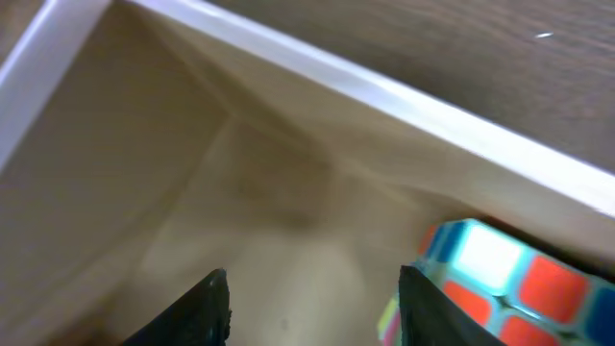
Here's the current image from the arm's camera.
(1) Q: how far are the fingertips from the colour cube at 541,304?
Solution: About 7 cm from the colour cube at 541,304.
